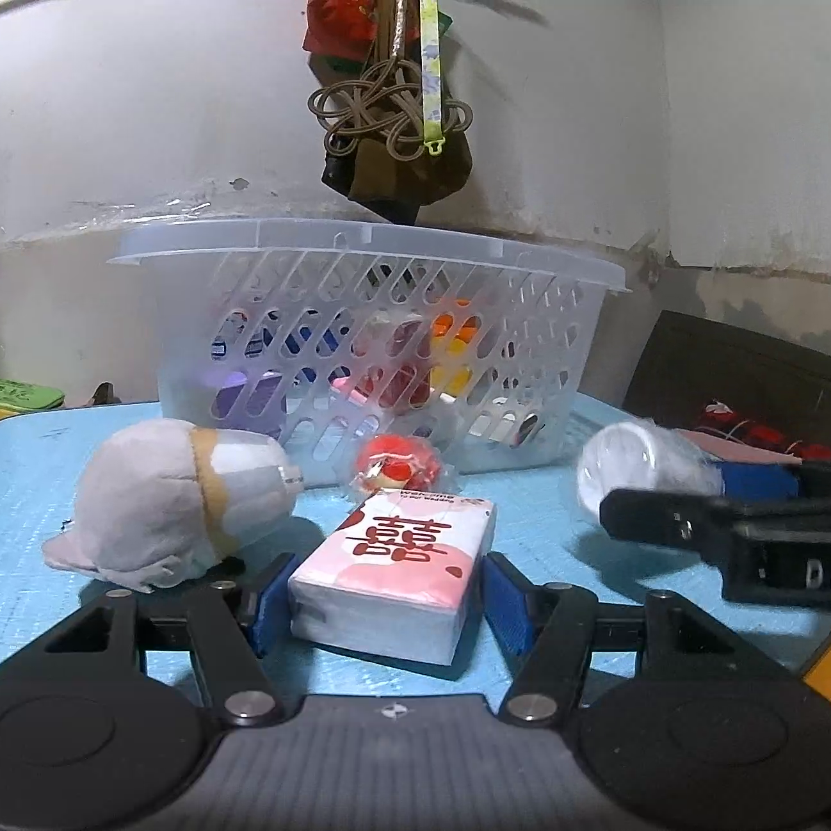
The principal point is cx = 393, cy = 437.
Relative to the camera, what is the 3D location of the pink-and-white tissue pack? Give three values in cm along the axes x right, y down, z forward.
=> 0.0, 3.5, 12.3
